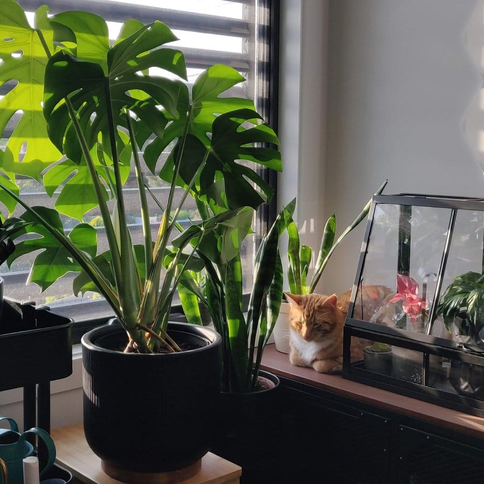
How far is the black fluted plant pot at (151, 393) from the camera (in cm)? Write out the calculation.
Endpoints: (169, 322), (169, 483)
Real size: about 33.1 cm
Apparent size = 483 - 322 = 161 px
Focal length: about 690 px
Distance from the camera = focal length * real size / apparent size = 690 * 33.1 / 161 = 141.9 cm
